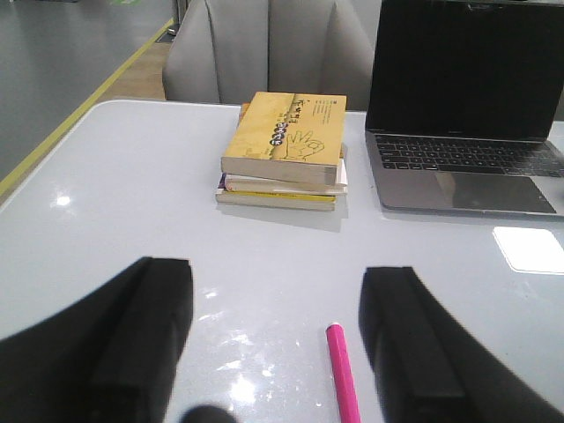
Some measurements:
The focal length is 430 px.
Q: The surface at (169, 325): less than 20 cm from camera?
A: Yes.
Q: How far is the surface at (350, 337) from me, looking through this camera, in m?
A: Around 0.399 m.
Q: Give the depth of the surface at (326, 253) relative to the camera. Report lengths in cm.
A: Around 49.2 cm.
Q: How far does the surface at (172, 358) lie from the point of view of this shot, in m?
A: Around 0.090 m.
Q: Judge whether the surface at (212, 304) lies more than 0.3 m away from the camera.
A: Yes.
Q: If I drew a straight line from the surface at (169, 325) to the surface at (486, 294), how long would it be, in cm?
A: Around 43.9 cm.
